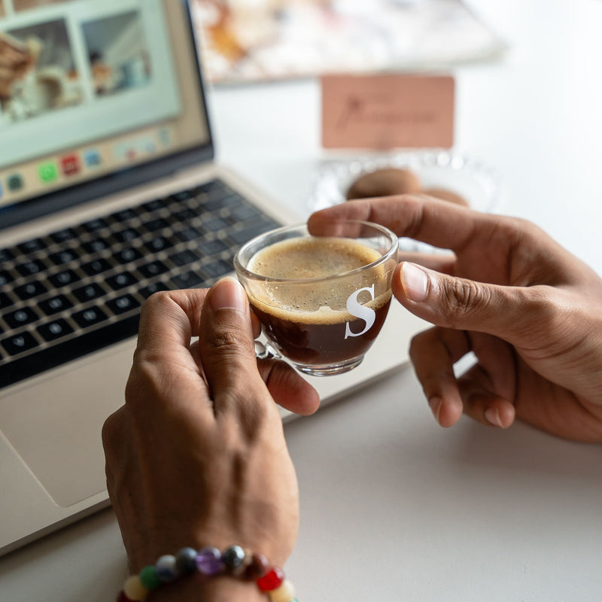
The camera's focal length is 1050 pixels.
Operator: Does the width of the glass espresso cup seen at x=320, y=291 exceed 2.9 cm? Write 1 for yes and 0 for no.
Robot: 1
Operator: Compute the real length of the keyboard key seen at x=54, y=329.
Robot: Around 1.5 cm, longest side.
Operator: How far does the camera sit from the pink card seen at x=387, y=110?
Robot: About 66.3 cm from the camera.
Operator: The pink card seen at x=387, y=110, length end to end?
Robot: Best guess, 8.2 cm.
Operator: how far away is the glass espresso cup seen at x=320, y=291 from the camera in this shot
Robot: 41.1 cm.
